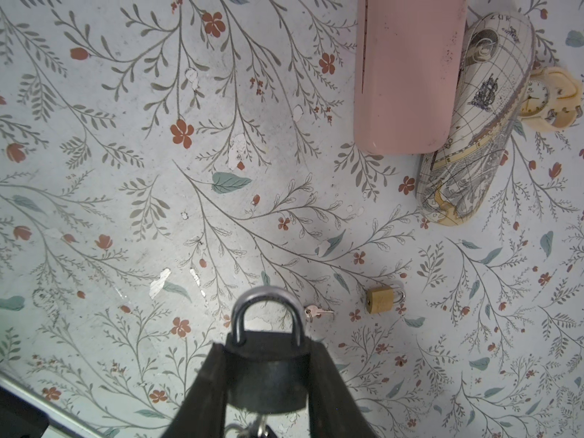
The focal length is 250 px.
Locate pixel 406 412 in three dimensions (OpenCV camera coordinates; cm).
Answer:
(14.7, 23.6, 33.5)

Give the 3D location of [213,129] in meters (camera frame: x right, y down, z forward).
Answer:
(-0.063, -0.066, 0.188)

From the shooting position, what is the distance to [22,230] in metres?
0.170

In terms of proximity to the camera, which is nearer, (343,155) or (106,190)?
(106,190)

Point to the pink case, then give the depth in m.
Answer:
[406,76], 0.187 m

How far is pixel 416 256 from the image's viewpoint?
0.272m

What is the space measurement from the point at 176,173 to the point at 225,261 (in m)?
0.083

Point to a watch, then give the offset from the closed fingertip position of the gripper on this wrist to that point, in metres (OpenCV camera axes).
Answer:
(542, 99), offset (0.224, -0.146, 0.137)

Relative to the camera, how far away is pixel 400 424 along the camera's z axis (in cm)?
33.7

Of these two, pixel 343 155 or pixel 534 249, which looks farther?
pixel 534 249

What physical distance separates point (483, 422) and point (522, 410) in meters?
0.066

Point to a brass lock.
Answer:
(384,299)

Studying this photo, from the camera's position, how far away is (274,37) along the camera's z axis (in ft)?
0.603

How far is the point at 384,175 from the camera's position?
0.238 metres

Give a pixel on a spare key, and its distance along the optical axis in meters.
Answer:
[317,313], 0.257 meters

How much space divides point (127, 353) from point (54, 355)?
59 millimetres

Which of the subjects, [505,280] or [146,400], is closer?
[146,400]

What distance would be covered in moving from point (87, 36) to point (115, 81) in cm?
3.0

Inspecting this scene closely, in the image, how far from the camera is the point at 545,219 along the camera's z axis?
0.304 metres

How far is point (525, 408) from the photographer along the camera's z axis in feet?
1.293

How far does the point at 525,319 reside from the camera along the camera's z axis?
1.120 feet
